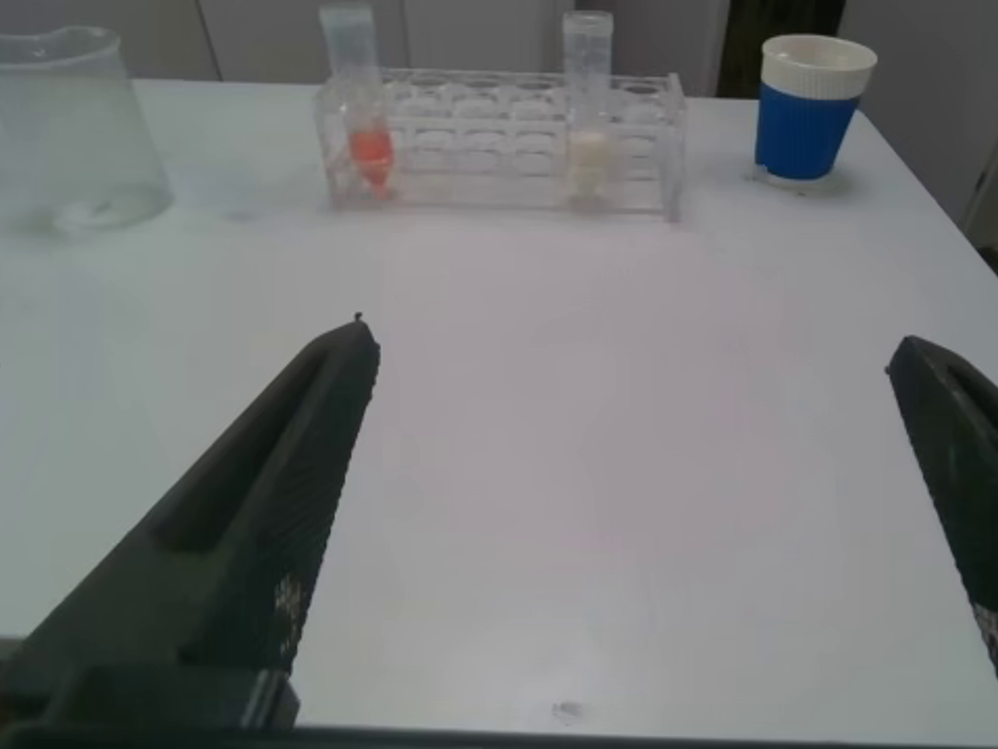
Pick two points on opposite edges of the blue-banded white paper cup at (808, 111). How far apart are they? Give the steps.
Real span ≈ 6.4 cm
Edge pixels: (758, 107), (852, 115)
Span in pixels = √((852 − 758)² + (115 − 107)²) = 94 px
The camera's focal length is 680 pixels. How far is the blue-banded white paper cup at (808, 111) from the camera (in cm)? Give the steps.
Depth = focal length × real span / span in pixels = 680 × 6.4 / 94 = 46.3 cm
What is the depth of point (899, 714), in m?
0.219
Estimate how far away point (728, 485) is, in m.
0.289
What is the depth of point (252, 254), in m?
0.419
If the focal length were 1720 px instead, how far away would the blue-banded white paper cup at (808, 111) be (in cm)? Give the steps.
Depth = focal length × real span / span in pixels = 1720 × 6.4 / 94 = 117.1 cm
